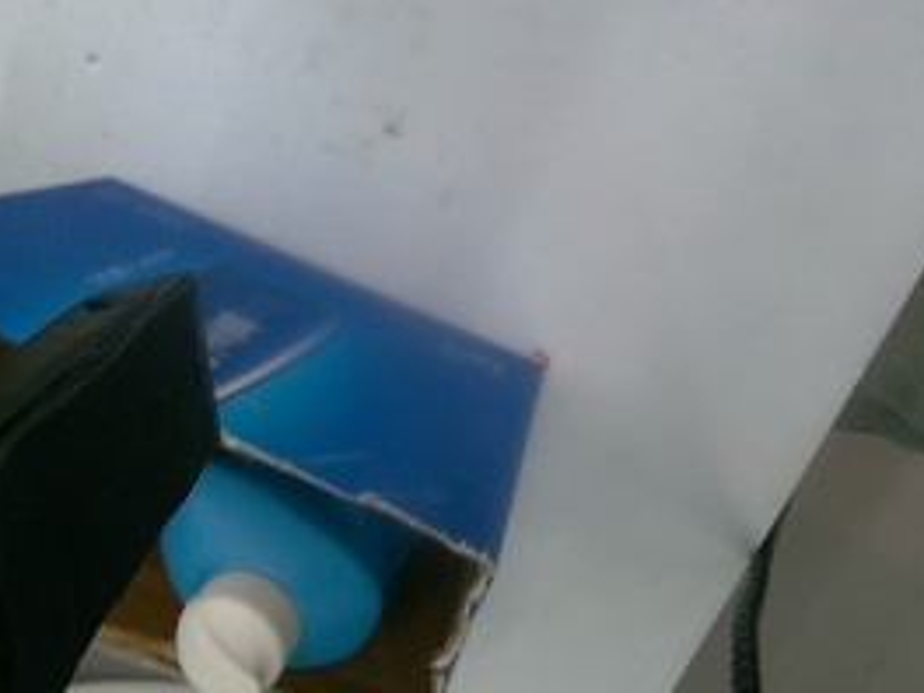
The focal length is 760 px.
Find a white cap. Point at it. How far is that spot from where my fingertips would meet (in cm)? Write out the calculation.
Where the fingertips would meet: pixel (573, 323), depth ≈ 11.4 cm
White cap: pixel (236, 624), depth ≈ 21.1 cm
Ahead = object depth − fingertip depth = 21.1 − 11.4 = 9.7 cm
Right of the fingertips ≈ -8.5 cm
Down from the fingertips ≈ 9.0 cm
Total distance = √(ahead² + right² + down²) = √(9.7² + (-8.5)² + 9.0²) = 15.7 cm
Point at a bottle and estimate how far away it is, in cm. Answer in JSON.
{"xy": [281, 558], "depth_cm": 23.2}
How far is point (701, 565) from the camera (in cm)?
40.9
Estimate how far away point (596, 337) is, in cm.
38.2
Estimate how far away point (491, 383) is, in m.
0.34
